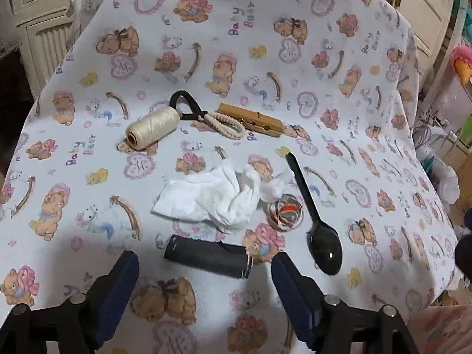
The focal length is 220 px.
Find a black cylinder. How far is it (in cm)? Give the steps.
Position in the image: (208, 256)
Opposite edges: (167, 246), (251, 265)
Size in the image = sqrt((251 - 167)**2 + (265 - 246)**2) = 86 px
True size ~ 5.0 cm
Depth = focal length * true size / size in the image = 220 * 5.0 / 86 = 12.8 cm
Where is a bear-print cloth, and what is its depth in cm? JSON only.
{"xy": [277, 27], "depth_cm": 16.1}
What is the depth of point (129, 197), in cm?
15.0
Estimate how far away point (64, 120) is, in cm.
19.2
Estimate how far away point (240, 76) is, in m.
0.203
